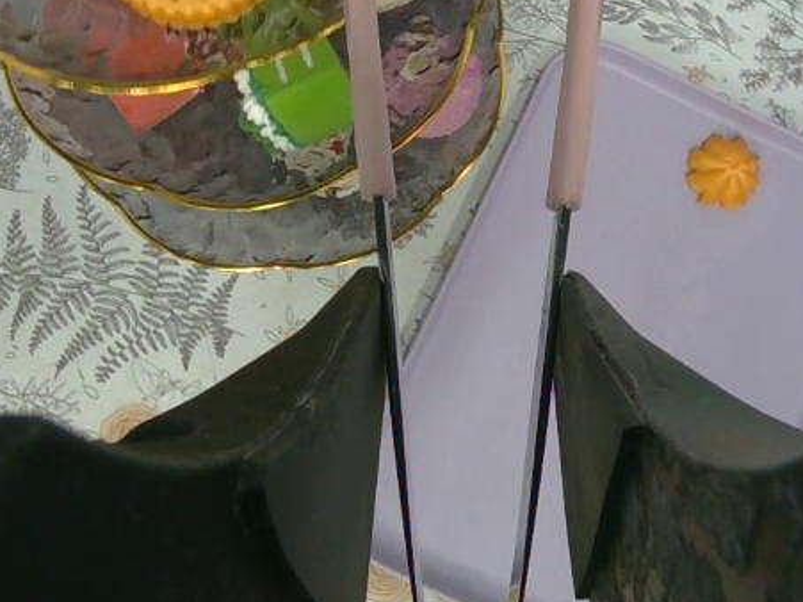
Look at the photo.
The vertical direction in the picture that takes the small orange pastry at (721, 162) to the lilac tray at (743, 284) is down.
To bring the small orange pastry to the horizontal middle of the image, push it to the left.
